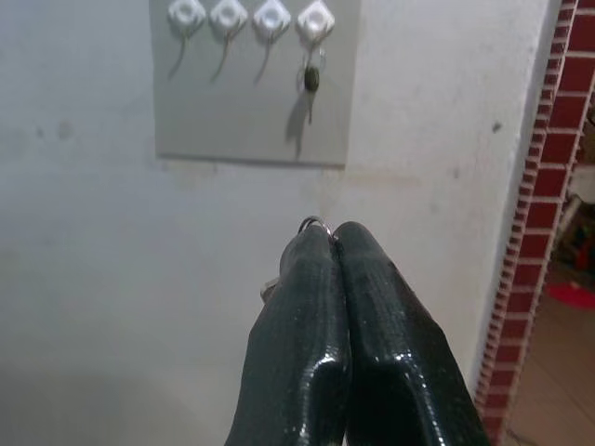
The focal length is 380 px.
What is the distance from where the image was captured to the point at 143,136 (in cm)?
56.7

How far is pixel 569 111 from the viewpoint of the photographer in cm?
53.6

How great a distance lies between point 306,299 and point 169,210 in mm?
574

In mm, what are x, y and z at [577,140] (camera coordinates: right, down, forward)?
(403, -111, 547)

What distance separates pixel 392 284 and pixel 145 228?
0.600m

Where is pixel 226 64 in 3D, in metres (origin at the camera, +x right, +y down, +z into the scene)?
(-0.103, -0.217, 0.535)

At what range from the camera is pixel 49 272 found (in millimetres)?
628

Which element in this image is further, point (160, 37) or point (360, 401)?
point (160, 37)

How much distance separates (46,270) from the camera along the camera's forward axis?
0.627m

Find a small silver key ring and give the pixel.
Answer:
[310, 221]

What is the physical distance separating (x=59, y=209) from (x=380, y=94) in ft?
1.739

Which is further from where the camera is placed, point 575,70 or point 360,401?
point 575,70

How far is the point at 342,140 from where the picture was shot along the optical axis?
0.567 m

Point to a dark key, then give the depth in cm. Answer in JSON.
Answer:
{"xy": [311, 81], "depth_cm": 53.2}

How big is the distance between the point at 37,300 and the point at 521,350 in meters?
0.826

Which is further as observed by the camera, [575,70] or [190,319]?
[190,319]

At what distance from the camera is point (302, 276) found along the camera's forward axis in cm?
6.8

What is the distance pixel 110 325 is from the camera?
656 mm

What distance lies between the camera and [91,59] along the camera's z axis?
540 millimetres

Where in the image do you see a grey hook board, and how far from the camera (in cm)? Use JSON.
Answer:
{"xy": [253, 120], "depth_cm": 55.6}
